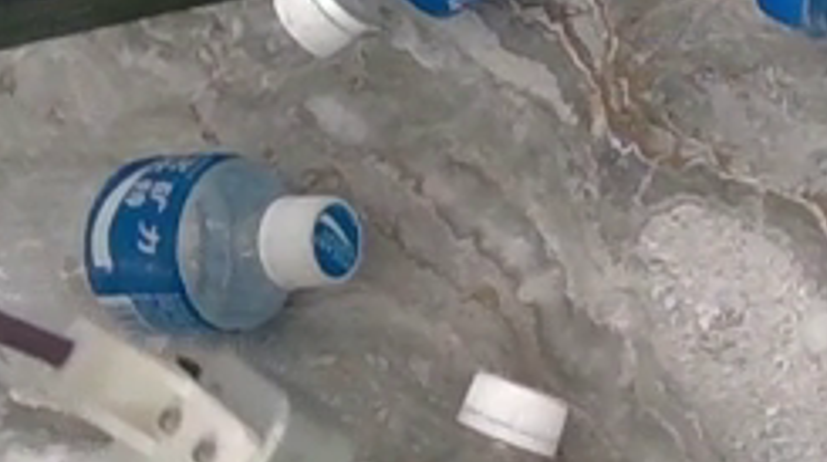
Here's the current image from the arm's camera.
Fingers open to 0.1 m. Is the white-capped bottle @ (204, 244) too wide for them?
No
With the wrist camera held in place, toward which side should the white-capped bottle be moved to centre it horizontally in the image?
Right
